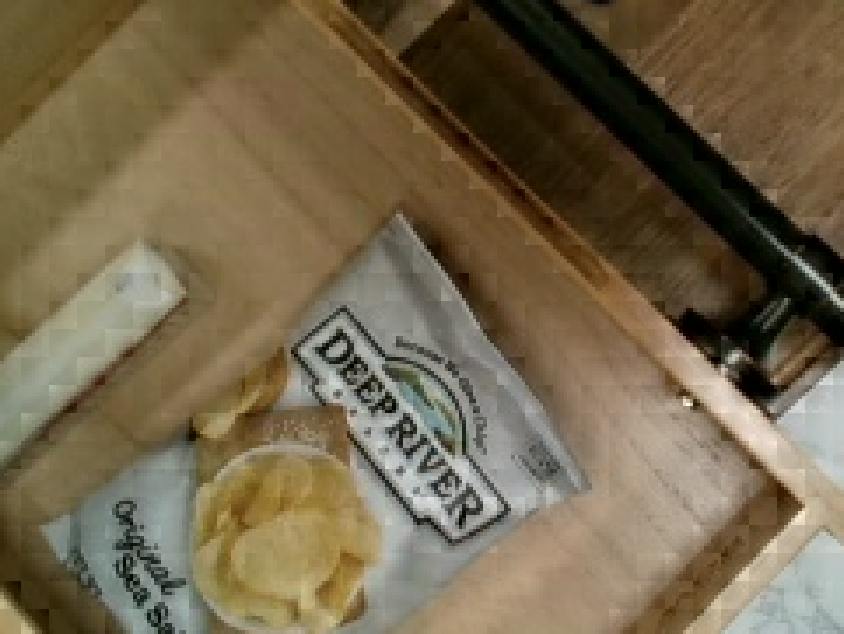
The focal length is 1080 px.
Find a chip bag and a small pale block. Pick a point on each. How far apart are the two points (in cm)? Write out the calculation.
Chip bag: pixel (323, 499), depth ≈ 39.9 cm
Small pale block: pixel (54, 369), depth ≈ 41.9 cm
Difference in the image plane ≈ 11.8 cm
Depth difference = 41.9 - 39.9 = 2.0 cm
Straight-line distance = √(difference in the image plane² + depth difference²) = √(11.8² + 2.0²) = 12.0 cm
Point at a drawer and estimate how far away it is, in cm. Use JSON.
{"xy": [8, 183], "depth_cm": 46.2}
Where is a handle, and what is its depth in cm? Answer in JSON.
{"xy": [618, 117], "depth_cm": 38.9}
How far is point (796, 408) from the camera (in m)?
0.46
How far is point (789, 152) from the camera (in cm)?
45.2
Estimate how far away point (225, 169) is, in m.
0.46
